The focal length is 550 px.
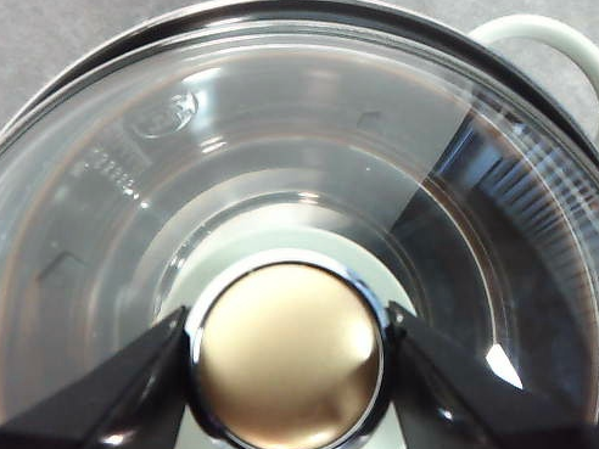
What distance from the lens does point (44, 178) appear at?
0.536 ft

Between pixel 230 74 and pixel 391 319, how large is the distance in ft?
0.29

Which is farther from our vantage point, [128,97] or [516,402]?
[128,97]

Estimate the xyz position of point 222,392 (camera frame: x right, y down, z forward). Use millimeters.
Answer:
(-17, 36, 119)

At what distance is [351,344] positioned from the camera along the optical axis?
121 millimetres

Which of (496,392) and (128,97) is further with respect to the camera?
(128,97)

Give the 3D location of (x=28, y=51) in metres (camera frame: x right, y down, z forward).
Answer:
(-0.167, -0.107, 0.337)

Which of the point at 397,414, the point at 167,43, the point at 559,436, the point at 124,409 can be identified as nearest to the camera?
the point at 559,436

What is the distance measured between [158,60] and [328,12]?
0.05 m

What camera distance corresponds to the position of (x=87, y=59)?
168mm

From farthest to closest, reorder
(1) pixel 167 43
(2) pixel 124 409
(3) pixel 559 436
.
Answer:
(1) pixel 167 43, (2) pixel 124 409, (3) pixel 559 436

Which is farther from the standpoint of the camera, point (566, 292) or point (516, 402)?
point (566, 292)

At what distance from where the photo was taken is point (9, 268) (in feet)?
0.53

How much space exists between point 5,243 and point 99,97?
5.1cm

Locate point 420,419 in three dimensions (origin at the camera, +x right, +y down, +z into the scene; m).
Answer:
(0.025, 0.040, 0.116)

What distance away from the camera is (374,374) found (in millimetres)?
120

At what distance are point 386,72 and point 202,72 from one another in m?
0.06

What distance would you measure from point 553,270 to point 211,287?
0.372ft

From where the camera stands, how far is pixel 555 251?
0.18 m

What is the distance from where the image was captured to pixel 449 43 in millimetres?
173

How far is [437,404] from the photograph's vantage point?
10.6 centimetres

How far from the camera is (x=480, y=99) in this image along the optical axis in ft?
0.56

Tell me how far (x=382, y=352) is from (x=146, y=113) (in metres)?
0.10
